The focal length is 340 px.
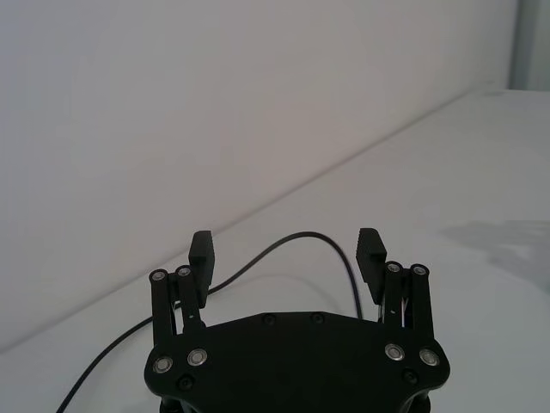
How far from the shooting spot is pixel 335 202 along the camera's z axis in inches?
19.27

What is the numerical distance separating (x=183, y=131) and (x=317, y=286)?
228 millimetres

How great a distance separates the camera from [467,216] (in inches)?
16.12

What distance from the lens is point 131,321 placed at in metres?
0.375

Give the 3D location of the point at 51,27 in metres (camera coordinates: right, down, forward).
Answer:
(-0.193, -0.157, 0.290)

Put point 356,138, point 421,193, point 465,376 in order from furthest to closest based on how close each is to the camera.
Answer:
point 356,138 > point 421,193 > point 465,376

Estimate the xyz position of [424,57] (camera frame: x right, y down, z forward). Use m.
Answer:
(0.269, -0.271, 0.603)

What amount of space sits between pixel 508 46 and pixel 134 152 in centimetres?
87.9

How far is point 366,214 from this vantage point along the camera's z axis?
0.452 meters

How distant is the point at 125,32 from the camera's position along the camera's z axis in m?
0.322

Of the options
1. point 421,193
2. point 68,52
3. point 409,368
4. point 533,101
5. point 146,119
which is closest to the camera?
point 409,368

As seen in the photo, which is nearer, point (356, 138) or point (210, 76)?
point (210, 76)

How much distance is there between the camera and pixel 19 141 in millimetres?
300

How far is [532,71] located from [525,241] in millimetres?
605

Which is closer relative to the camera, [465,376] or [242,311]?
[465,376]

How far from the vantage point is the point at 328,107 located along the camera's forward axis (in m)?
0.501

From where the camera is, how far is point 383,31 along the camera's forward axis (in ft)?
1.718

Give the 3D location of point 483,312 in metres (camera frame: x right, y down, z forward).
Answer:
(0.183, 0.092, 0.294)

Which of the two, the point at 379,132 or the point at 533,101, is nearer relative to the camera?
the point at 379,132

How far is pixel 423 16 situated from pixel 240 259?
0.511 metres

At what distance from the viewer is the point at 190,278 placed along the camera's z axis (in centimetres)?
15.2

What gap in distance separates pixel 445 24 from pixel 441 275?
508 millimetres

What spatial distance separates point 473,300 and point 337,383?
0.268 m
